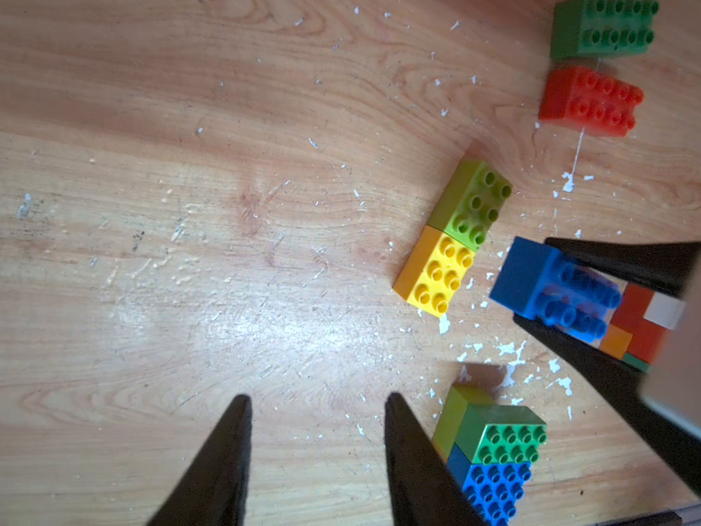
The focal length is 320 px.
For a person standing opposite the camera and facing it, which side of the dark green brick seen at x=603, y=25 is the yellow brick seen at x=439, y=262 on from their point of view, left or right? Answer: Right
Quick one: tapping the dark green brick seen at x=603, y=25 to move it farther from the yellow brick seen at x=439, y=262. right or left side, as seen in the image? Answer: Left
Tracing a straight line with your finger from the lime brick seen at x=465, y=214 toward the red studded plastic brick seen at x=593, y=101, do you move right or left? Answer: Right
Counting objects from the left edge of the photo, would the red studded plastic brick seen at x=593, y=101 be counted before the lime brick seen at x=465, y=214? Answer: No
If you slide a sheet of paper down over the printed photo from its top edge, which of the dark green brick seen at x=603, y=25 or the yellow brick seen at x=439, y=262 gets hidden first? Answer: The dark green brick
